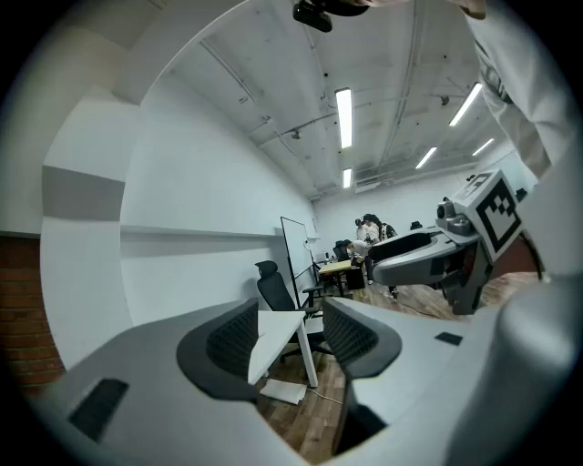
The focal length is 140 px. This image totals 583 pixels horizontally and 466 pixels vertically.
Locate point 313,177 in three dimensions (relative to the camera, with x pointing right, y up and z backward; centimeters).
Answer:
(71.1, 162.0, -387.4)

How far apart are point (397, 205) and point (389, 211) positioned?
432mm

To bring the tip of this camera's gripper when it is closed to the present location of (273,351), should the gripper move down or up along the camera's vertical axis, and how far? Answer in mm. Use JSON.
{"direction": "down", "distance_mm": 503}

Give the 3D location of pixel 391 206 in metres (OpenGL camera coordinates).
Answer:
(3.774, 0.955, -4.407)

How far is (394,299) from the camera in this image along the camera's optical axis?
5.944 ft

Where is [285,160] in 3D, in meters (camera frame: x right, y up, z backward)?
(-0.088, 1.522, -2.748)

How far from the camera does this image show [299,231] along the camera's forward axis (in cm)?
249.5

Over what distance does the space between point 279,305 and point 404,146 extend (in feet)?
16.79

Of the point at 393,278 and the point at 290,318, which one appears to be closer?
the point at 393,278

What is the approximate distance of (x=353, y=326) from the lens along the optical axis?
6.9cm

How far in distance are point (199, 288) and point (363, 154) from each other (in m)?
4.44

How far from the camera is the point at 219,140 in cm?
121.5

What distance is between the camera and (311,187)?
167.54 inches

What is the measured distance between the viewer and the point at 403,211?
4.24 metres

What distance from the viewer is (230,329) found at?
76mm

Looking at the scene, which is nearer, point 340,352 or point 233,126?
point 340,352

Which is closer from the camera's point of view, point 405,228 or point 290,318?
point 290,318

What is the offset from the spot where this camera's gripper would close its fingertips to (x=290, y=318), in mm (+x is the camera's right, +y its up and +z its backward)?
(-5, -536, -738)

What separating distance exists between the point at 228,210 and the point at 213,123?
1038 mm

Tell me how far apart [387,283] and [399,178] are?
232.33 inches

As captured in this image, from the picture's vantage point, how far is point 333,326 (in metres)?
0.09

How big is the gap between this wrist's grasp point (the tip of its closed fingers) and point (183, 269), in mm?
1048

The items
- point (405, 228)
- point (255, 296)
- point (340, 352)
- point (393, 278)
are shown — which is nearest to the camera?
point (340, 352)

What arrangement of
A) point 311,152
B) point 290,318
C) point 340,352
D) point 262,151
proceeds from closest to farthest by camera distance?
point 340,352 → point 290,318 → point 262,151 → point 311,152

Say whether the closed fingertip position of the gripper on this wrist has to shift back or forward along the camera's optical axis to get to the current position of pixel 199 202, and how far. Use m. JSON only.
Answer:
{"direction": "forward", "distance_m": 0.795}

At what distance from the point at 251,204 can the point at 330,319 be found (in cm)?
159.0

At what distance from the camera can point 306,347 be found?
2.710 feet
